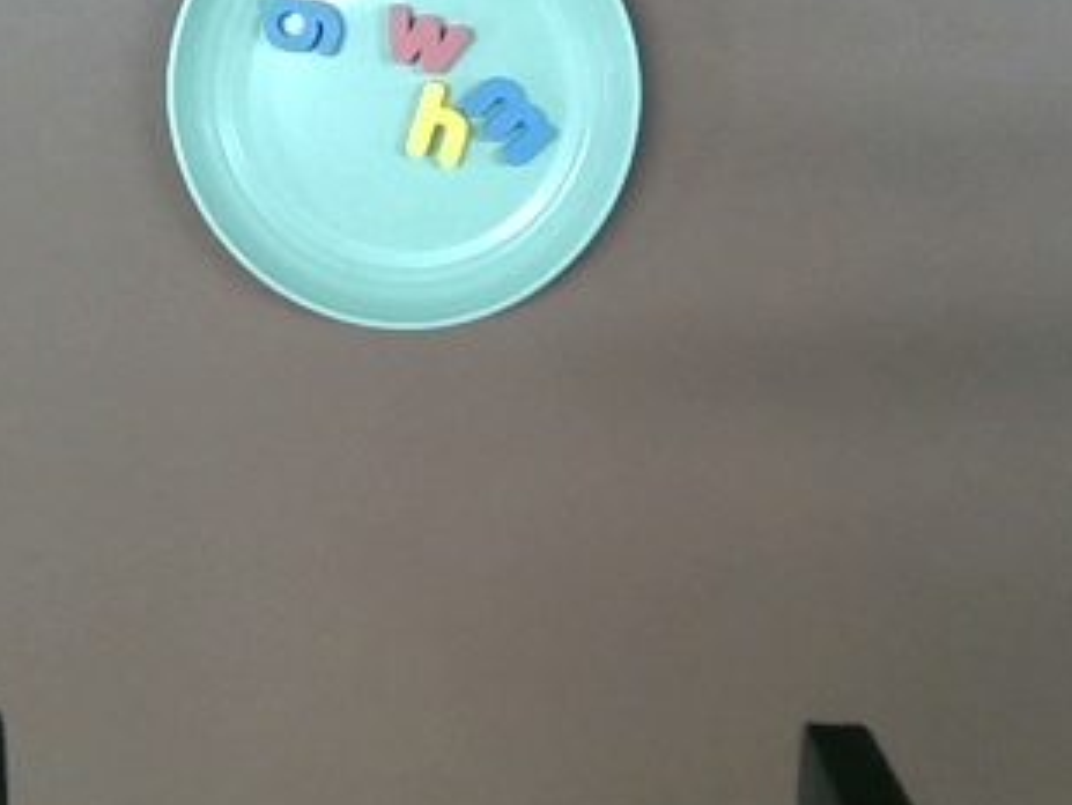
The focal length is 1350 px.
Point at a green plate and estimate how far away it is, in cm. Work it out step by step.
Location: (327, 74)
Edges: (168, 91), (640, 91)
Span in pixels = 640 - 168 = 472 px
Actual span ≈ 19.9 cm
Distance from the camera = focal length * actual span / span in pixels = 1350 * 19.9 / 472 = 56.9 cm
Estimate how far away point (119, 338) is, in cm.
61.4
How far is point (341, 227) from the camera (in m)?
0.598
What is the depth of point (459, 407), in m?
0.623
